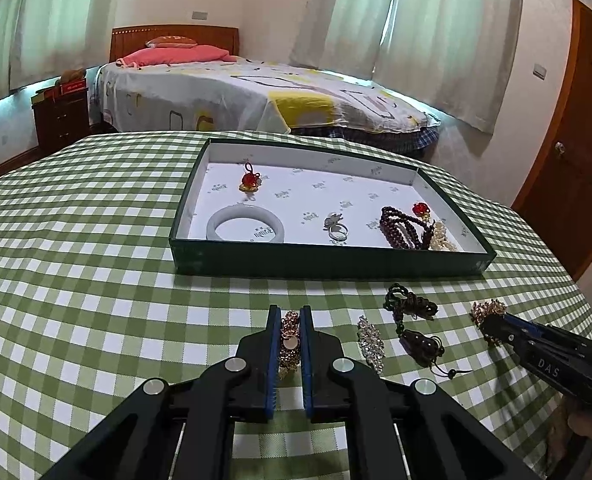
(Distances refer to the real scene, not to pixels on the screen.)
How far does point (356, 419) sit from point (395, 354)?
5.27 inches

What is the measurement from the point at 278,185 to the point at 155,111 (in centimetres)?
82.1

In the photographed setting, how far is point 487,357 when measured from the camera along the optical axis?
0.17 metres

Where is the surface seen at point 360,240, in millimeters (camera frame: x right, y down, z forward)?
(66, 1, 262)

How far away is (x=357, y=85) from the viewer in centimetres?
141.5

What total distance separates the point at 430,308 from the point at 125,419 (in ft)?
0.72

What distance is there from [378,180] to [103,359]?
0.41 m

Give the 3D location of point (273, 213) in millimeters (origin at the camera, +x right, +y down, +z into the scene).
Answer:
(-23, -28, 270)

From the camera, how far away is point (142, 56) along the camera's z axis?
1340mm

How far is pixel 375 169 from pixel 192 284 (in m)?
0.32

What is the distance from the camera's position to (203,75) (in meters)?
0.63

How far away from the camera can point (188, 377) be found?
13.0 cm

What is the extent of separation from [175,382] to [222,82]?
665 millimetres

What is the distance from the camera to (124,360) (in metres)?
0.12

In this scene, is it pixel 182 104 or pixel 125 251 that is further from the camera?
pixel 182 104

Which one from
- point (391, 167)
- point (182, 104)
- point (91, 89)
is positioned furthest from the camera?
point (91, 89)

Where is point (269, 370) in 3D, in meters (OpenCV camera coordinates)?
(-0.008, 0.040, 0.073)

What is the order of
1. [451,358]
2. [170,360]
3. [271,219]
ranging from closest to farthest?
[170,360] < [451,358] < [271,219]

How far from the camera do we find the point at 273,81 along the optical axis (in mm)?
706

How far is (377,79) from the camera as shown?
5.071 feet

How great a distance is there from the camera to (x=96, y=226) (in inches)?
8.11

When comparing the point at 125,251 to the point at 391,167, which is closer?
the point at 125,251
